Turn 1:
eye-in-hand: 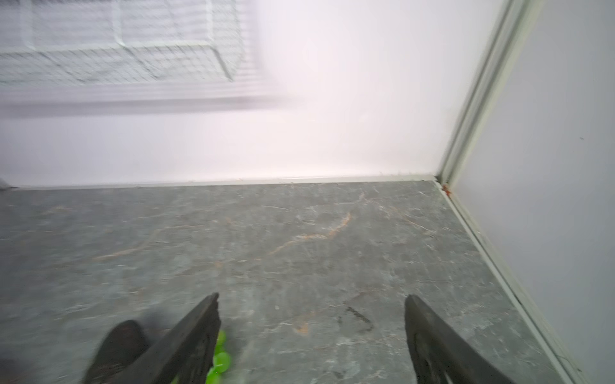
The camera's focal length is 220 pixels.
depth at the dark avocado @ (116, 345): 0.25 m
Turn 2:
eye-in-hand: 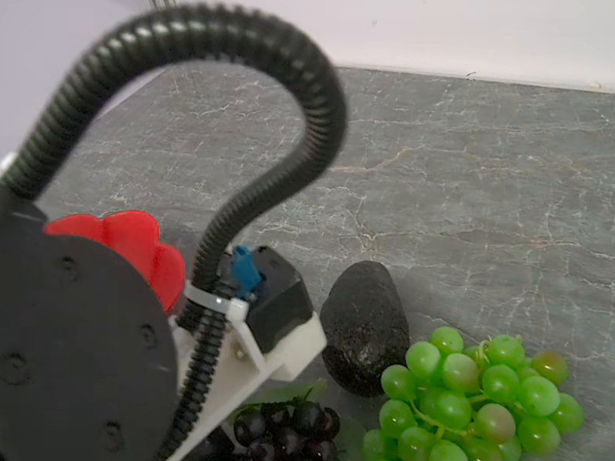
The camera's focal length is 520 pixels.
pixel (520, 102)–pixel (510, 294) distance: 0.24 m
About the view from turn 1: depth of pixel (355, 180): 0.53 m
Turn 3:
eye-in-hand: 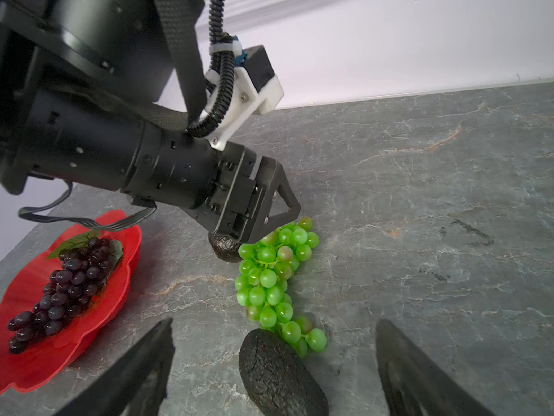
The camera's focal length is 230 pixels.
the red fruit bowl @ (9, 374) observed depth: 0.29 m
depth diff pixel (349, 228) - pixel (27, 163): 0.21 m
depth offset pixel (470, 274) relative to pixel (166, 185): 0.09 m
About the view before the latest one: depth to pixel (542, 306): 0.37 m
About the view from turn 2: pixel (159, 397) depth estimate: 0.13 m
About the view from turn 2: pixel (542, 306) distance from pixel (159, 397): 0.31 m
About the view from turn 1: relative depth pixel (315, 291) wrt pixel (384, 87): -0.11 m
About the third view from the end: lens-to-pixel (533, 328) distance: 0.29 m
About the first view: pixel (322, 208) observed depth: 0.47 m
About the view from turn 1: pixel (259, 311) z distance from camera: 0.32 m
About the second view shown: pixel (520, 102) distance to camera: 0.55 m
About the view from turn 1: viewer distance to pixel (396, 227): 0.42 m
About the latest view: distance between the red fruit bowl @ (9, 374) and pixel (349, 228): 0.47 m
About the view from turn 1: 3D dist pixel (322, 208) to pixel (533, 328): 0.35 m
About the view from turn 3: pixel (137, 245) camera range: 0.34 m
